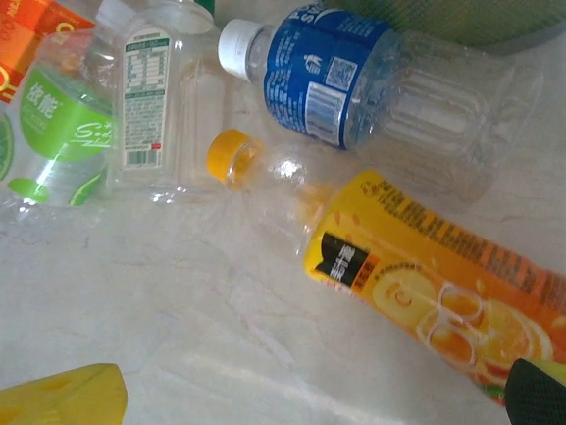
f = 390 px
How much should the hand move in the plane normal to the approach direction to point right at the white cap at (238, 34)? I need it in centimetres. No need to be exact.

Left 4 cm, up 8 cm

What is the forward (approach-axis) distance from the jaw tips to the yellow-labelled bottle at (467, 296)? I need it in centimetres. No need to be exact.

6 cm

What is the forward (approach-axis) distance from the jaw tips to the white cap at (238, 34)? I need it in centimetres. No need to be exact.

16 cm

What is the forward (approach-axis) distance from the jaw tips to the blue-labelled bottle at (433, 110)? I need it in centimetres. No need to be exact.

11 cm

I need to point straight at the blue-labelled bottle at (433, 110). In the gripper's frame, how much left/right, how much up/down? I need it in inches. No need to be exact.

Right 2 in, up 2 in

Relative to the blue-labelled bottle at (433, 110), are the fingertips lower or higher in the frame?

Lower

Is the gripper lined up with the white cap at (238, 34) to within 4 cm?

No

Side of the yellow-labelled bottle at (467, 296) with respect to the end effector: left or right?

Right

